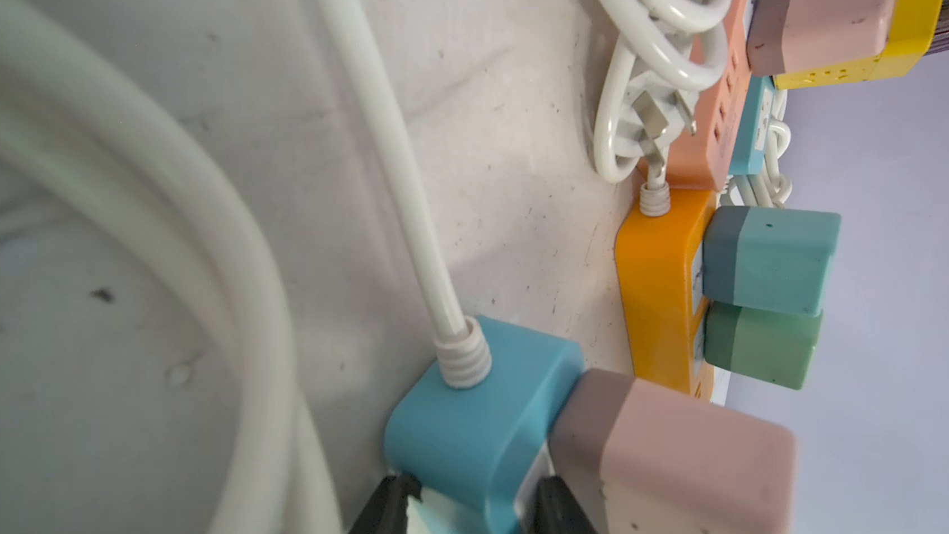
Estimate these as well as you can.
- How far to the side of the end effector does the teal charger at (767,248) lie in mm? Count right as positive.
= 125
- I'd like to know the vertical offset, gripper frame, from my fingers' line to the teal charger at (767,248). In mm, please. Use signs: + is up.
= 28
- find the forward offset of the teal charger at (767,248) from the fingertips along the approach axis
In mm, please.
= 89
